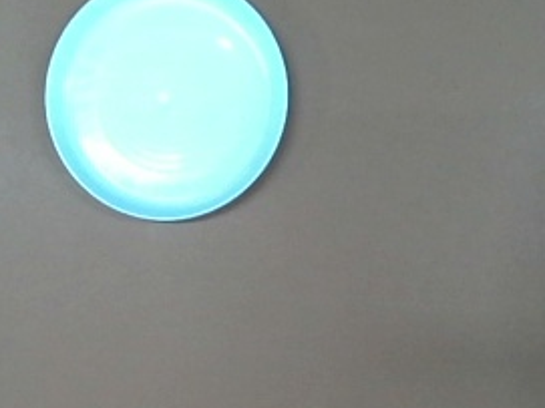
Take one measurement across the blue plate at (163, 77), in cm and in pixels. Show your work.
Real size ≈ 18.3 cm
Edges: (47, 96), (286, 96)
Apparent size = 286 - 47 = 239 px
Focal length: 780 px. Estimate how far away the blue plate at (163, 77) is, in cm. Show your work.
Depth = focal length · real size / apparent size = 780 · 18.3 / 239 = 59.7 cm
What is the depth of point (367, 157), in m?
0.601
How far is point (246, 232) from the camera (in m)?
0.613
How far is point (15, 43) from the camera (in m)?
0.610
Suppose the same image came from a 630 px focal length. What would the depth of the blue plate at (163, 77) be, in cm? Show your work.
Depth = focal length · real size / apparent size = 630 · 18.3 / 239 = 48.2 cm
